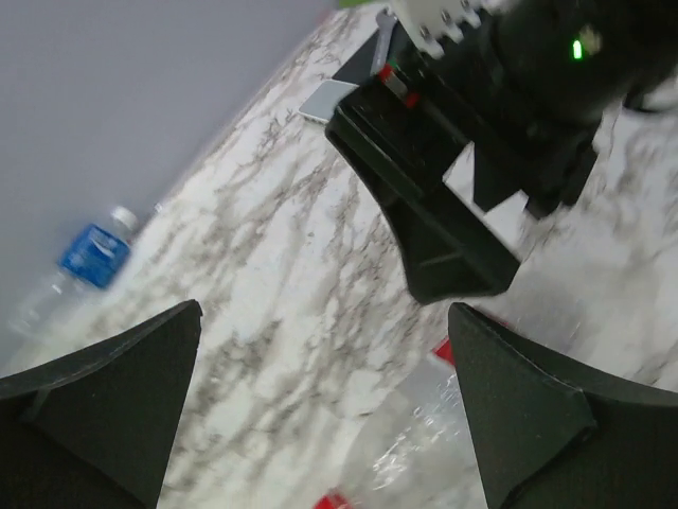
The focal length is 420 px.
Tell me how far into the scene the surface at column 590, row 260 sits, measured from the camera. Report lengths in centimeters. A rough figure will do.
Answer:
33
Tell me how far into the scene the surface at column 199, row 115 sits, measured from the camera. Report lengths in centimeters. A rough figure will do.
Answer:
66
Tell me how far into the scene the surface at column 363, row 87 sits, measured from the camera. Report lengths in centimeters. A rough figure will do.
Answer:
17
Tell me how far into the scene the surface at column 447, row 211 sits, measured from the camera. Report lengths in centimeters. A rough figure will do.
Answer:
17
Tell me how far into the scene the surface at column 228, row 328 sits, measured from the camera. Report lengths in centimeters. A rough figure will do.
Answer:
45
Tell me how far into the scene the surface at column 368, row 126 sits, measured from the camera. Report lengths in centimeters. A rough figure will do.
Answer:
16
